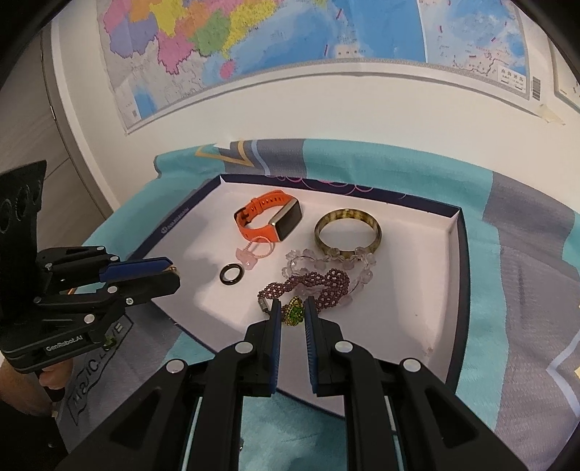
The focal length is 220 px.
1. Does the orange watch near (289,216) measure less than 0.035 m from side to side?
no
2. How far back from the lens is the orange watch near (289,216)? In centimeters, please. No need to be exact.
21 cm
